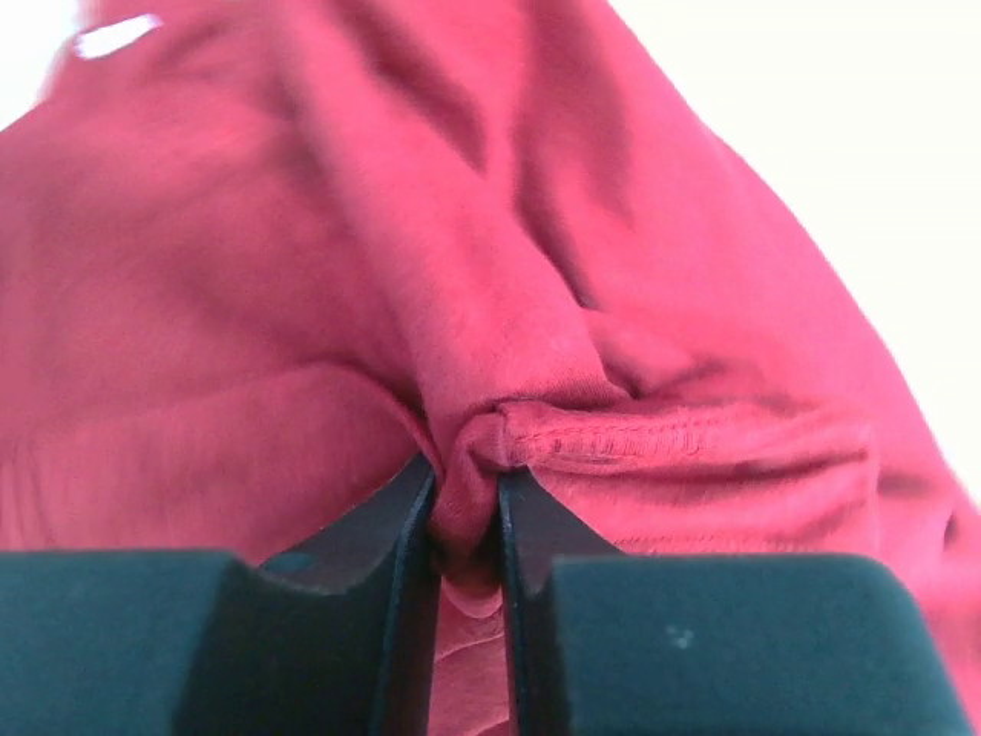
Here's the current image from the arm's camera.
**Question:** To extend this photo's scene beyond the gripper, continuing away from the small white sewn-in label @ (x=100, y=42), should I add canvas on the left or right edge?
**Answer:** Right

**Question:** If you ran np.flipud on the photo, which side would the red cloth @ (x=322, y=238) appear on, left or right?
**Answer:** Left

